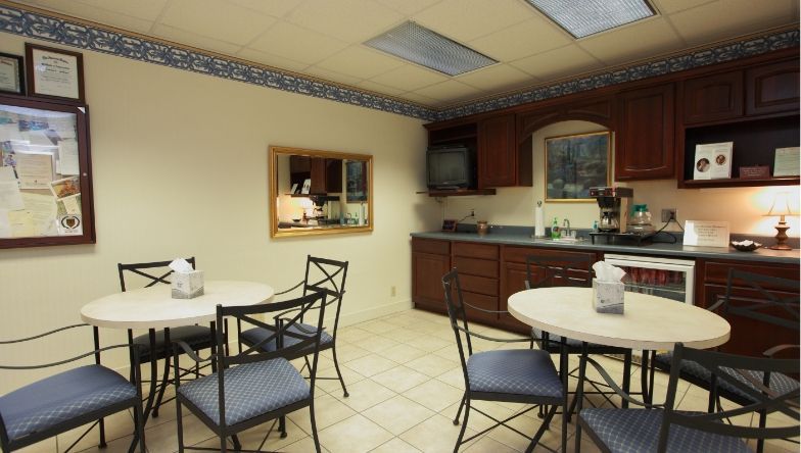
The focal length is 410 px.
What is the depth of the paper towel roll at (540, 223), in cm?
425.0
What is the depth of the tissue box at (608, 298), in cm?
196.6
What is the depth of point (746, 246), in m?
2.951
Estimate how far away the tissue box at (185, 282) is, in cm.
231.6
